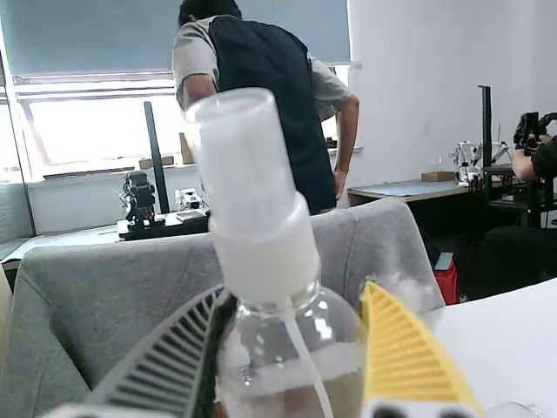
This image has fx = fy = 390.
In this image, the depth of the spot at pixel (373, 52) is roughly 242 centimetres.
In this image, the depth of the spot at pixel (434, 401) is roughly 8 centimetres.
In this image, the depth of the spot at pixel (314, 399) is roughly 10 centimetres.
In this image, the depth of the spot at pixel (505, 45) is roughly 264 centimetres.
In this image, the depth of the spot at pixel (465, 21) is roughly 255 centimetres.
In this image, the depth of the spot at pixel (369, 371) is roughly 9 centimetres.
